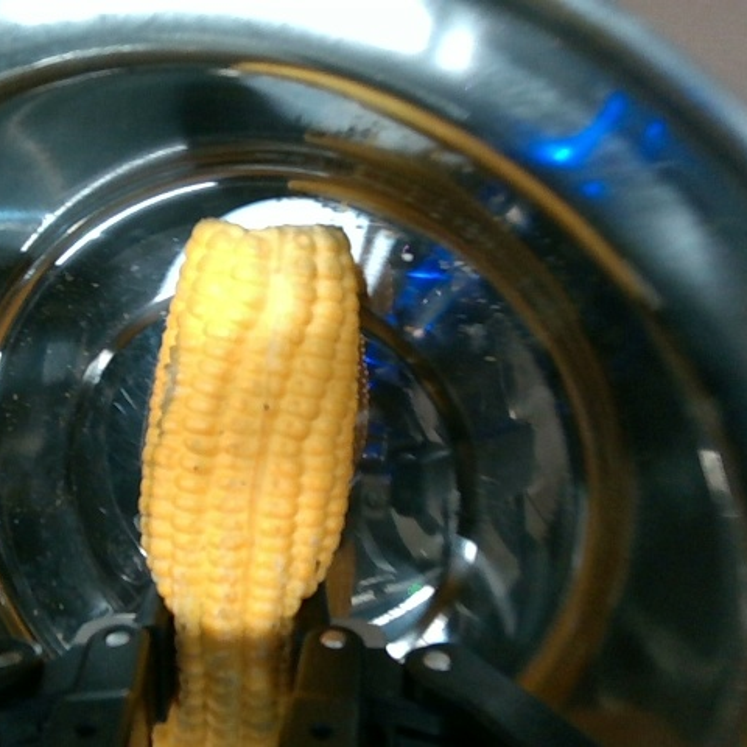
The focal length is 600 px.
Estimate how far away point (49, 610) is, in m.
0.21
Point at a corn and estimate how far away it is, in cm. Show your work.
Location: (246, 458)
Edges: (144, 475), (346, 498)
Size in the image = √((346 - 144)² + (498 - 475)²) = 203 px
True size ≈ 4.3 cm
Depth = focal length × true size / size in the image = 600 × 4.3 / 203 = 12.7 cm
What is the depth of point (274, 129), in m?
0.14
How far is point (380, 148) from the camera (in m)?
0.13
